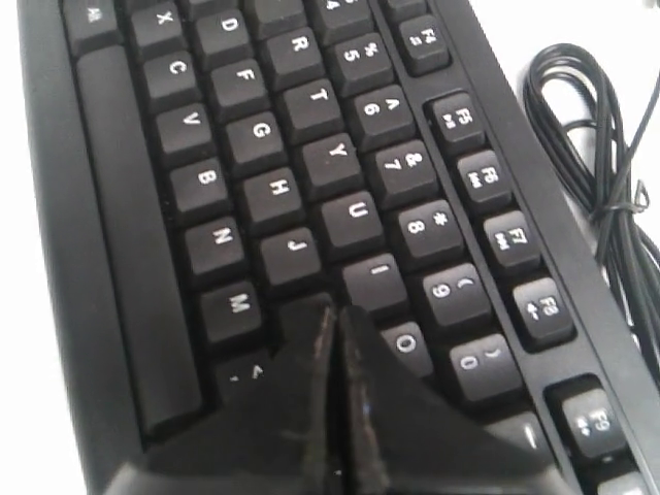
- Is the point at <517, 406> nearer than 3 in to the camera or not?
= no
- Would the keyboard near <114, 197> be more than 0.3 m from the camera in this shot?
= no
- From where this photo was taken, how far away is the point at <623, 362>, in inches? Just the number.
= 5.0
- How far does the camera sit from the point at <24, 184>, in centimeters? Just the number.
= 16.5
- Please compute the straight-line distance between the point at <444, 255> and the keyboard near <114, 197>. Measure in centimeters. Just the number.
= 9.4
